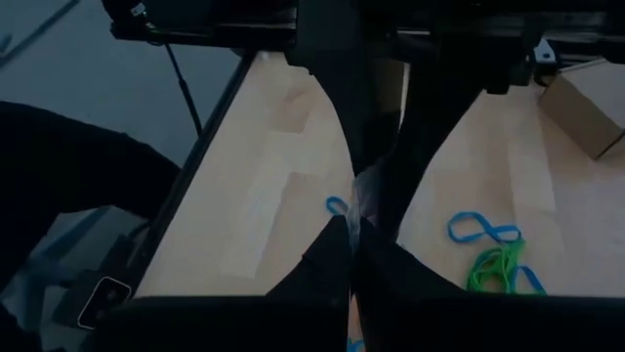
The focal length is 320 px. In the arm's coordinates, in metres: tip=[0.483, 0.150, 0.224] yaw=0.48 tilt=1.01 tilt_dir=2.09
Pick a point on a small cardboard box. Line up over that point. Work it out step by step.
Small cardboard box: at (582, 101)
Where the gripper would land: (343, 344)
Error right in the picture ≈ 0.287 m
Error up in the picture ≈ 0.238 m
Picture right, in the arm's axes = (cos(yaw), sin(yaw)) = (cos(0.48), sin(0.48)) = (0.887, 0.462)
Picture up, in the arm's axes = (-sin(yaw), cos(yaw)) = (-0.462, 0.887)
Move = error right × picture right + error up × picture up = 0.287 × (0.887, 0.462) + 0.238 × (-0.462, 0.887) = (0.145, 0.344) m
Target = tip + move = (0.483, 0.150) + (0.145, 0.344) = (0.628, 0.494) m
Length of the move = √(0.145² + 0.344²) = 0.373 m
Lined up already (within 0.02 m)? 0.373 ≥ 0.02, so no
